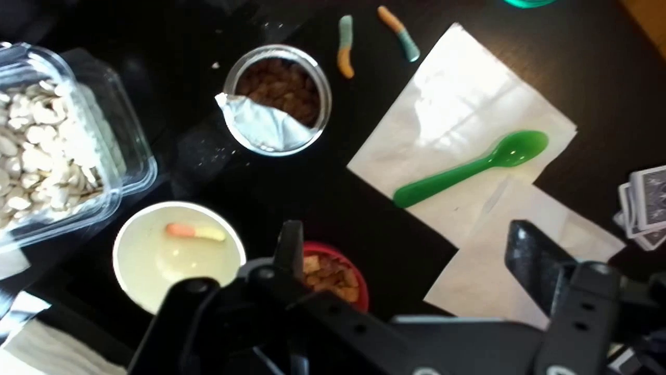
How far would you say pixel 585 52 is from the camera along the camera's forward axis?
1.179ft

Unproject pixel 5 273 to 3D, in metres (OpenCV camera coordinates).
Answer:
(-0.341, 0.086, 0.396)

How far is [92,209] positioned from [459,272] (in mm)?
361

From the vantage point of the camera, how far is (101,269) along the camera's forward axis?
1.334ft

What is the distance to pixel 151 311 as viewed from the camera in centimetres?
34.4

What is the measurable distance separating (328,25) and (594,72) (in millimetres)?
257

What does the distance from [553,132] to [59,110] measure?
1.474ft

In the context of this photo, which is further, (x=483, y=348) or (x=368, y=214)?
(x=368, y=214)

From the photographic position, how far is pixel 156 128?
0.37 m

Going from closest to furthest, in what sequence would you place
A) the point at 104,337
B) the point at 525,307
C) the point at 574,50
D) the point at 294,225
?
the point at 294,225, the point at 574,50, the point at 104,337, the point at 525,307

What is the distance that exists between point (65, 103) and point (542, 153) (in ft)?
1.43

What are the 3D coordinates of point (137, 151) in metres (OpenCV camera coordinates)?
(-0.194, -0.038, 0.374)

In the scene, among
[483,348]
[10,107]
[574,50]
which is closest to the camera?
[483,348]

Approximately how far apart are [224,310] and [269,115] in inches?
8.44

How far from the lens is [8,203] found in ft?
1.09

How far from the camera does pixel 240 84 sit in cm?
31.2

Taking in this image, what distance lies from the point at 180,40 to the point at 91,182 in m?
0.15

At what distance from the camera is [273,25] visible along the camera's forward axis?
13.73 inches

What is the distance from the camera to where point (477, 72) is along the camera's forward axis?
1.187 feet

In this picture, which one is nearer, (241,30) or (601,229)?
(241,30)

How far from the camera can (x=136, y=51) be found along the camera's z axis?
0.35 m

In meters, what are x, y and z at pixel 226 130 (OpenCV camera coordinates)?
(-0.107, -0.058, 0.373)

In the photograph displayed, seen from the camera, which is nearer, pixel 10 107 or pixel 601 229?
pixel 10 107
